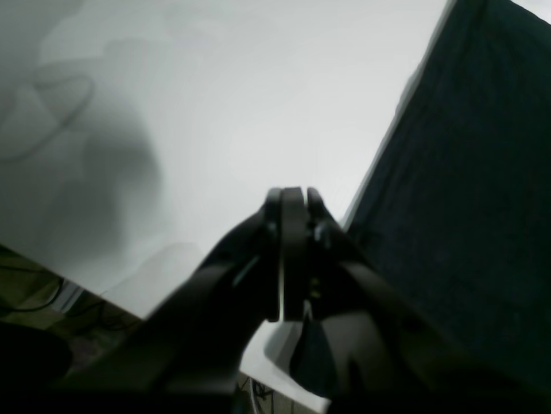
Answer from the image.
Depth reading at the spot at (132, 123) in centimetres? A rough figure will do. around 24 cm
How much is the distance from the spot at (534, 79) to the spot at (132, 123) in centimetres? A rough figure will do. around 33 cm
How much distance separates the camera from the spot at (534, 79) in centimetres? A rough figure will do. around 25 cm
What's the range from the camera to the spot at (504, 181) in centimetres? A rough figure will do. around 23 cm
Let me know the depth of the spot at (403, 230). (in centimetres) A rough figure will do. around 22 cm
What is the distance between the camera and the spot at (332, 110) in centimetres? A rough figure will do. around 24 cm
